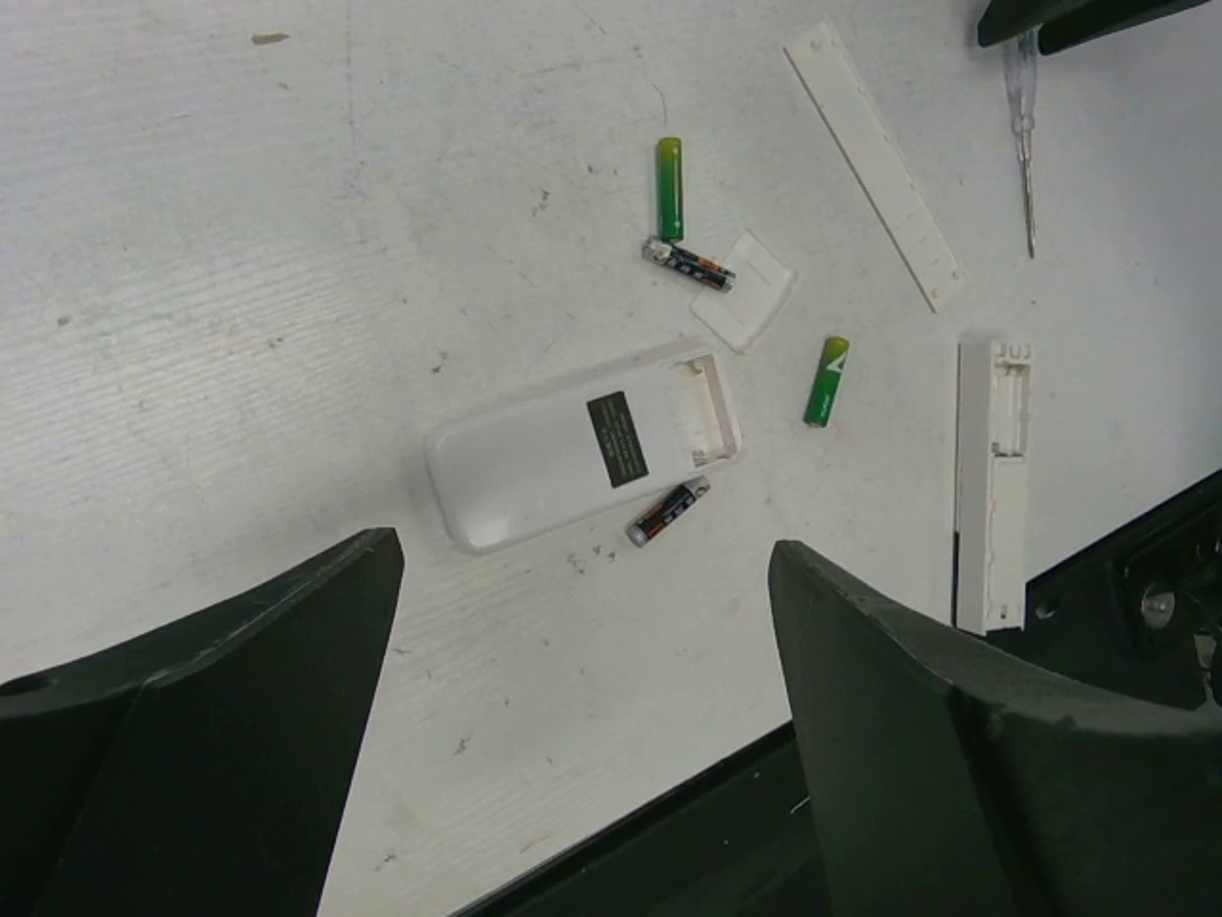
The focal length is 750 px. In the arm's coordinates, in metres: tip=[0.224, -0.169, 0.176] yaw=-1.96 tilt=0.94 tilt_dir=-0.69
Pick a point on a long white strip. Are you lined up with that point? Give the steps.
Long white strip: pixel (821, 58)
Going straight down, the gripper lands at: (454, 507)
Offset right in the picture ≈ 0.173 m
Offset up in the picture ≈ 0.209 m
Picture right, in the arm's axes = (cos(yaw), sin(yaw)) = (cos(-1.96), sin(-1.96)) = (-0.379, -0.925)
Picture up, in the arm's axes = (-sin(yaw), cos(yaw)) = (0.925, -0.379)
Move = offset right × picture right + offset up × picture up = 0.173 × (-0.379, -0.925) + 0.209 × (0.925, -0.379) = (0.128, -0.239) m
Goal = tip + move = (0.224, -0.169) + (0.128, -0.239) = (0.352, -0.408) m
Length of the move = √(0.128² + (-0.239)²) = 0.271 m
Lined up (within 0.02 m)? 0.271 ≥ 0.02, so no
